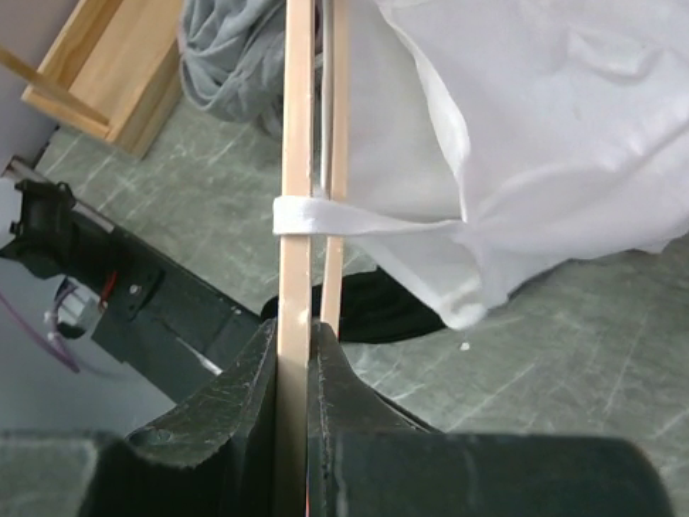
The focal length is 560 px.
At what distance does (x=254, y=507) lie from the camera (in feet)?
0.23

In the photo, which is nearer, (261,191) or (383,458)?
(383,458)

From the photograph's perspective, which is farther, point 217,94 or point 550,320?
point 217,94

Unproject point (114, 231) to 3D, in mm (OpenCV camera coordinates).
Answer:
(-291, -34, 688)

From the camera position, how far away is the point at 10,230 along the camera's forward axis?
53.1 centimetres

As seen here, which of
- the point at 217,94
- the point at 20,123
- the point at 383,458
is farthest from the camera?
the point at 20,123

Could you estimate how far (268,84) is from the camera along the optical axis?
0.53m

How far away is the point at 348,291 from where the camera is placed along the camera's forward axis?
20.62 inches

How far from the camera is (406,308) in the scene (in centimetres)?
49.3

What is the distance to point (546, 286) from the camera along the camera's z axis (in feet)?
1.55

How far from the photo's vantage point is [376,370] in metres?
0.51

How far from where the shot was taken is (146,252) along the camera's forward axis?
652mm

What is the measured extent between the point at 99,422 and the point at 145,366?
8.4 centimetres

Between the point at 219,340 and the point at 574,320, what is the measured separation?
33.9 cm

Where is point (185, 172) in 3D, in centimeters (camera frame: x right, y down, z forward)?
(-19.7, -10.7, 67.7)

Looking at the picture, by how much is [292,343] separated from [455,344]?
0.39m

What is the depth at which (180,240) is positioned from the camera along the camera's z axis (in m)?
0.65

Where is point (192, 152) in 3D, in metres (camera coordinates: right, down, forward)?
(-0.189, -0.132, 0.683)

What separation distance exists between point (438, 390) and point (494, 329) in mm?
70

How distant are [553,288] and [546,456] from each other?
467 millimetres

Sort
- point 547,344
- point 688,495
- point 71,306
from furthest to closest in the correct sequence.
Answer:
1. point 71,306
2. point 547,344
3. point 688,495

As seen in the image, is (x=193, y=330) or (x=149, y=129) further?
(x=149, y=129)
